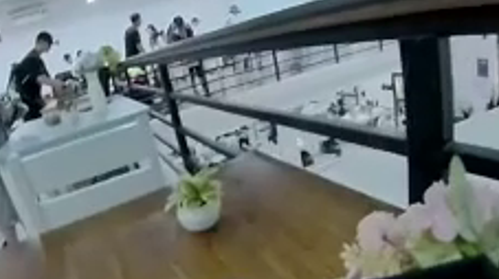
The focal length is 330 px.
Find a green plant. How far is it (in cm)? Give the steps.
Location: (196, 192)
Endpoints: (168, 199), (220, 182)
Apparent size = sqrt((220 - 168)^2 + (199 - 182)^2) = 55 px
True size: about 7.9 cm
Distance = focal length * true size / apparent size = 330 * 7.9 / 55 = 47.4 cm
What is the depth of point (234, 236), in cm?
44.0
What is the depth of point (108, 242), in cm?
49.3
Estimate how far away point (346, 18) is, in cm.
46.3
